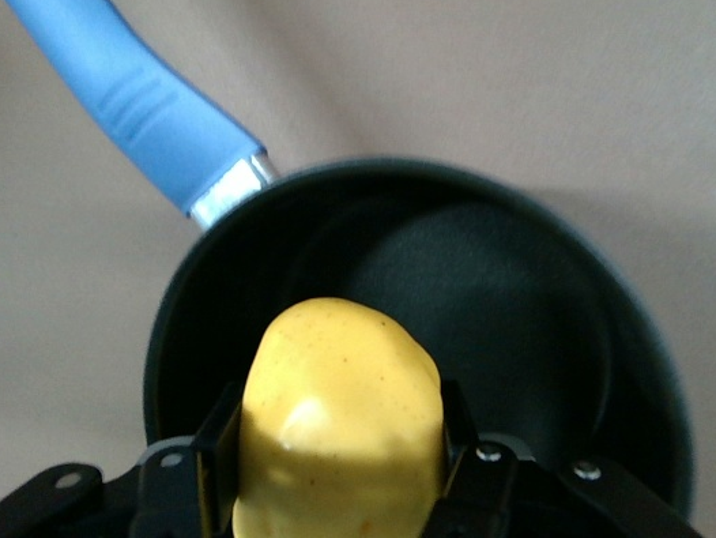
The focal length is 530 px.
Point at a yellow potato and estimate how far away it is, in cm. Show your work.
Location: (340, 425)
Endpoints: (241, 418), (441, 418)
Size in pixels = 441 - 241 = 200 px
Physical size ~ 5.0 cm
Depth = focal length * physical size / size in pixels = 530 * 5.0 / 200 = 13.2 cm
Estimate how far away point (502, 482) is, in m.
0.104
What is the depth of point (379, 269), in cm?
23.8
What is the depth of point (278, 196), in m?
0.162
